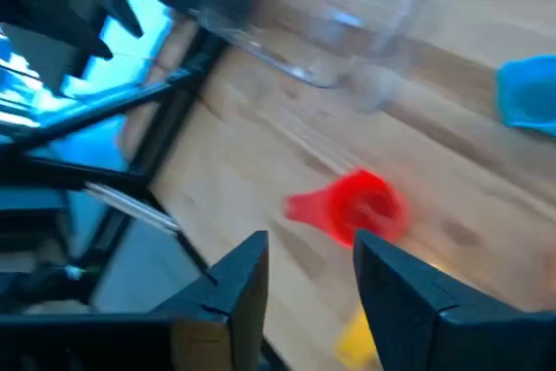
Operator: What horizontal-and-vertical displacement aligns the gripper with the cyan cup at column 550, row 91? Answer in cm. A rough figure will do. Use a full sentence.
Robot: You point straight at the cyan cup at column 550, row 91 after moving 22cm to the right and 3cm up.
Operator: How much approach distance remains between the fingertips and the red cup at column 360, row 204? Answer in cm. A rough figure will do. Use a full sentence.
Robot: Looking down the gripper's axis, the fingertips are behind the red cup at column 360, row 204 by 24cm.
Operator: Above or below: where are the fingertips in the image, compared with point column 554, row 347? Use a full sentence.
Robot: The fingertips appear above point column 554, row 347 in the image.
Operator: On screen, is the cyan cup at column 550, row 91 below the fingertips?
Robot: No.
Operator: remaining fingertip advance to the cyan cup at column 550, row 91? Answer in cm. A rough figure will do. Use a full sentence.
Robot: The along-axis distance from the fingertips to the cyan cup at column 550, row 91 works out to 20cm.
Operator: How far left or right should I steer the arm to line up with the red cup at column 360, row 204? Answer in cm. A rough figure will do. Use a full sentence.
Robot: The TCP must translate sideways to align with the red cup at column 360, row 204, by 7cm to the right.
